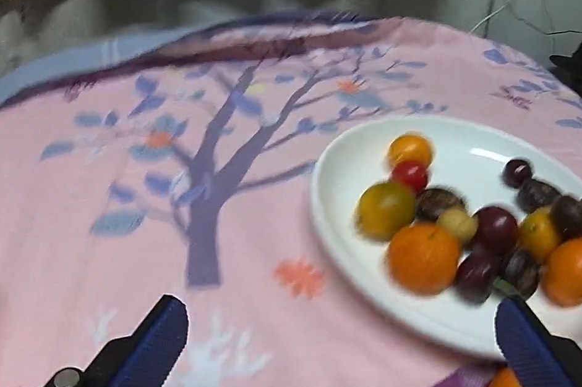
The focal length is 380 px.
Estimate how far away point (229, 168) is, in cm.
30.7
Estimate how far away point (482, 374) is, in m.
0.19
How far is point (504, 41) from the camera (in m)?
1.13
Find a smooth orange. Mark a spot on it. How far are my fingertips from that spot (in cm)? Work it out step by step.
Where the fingertips would meet: at (339, 293), depth ≈ 13.1 cm
Smooth orange: at (423, 252), depth ≈ 21.2 cm
Forward = object depth − fingertip depth = 21.2 − 13.1 = 8.1 cm
Right of the fingertips ≈ 4.8 cm
Down from the fingertips ≈ -0.2 cm
Distance = √(forward² + right² + down²) = √(8.1² + 4.8² + (-0.2)²) = 9.4 cm
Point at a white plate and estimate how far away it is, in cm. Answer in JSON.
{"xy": [470, 154], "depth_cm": 35.4}
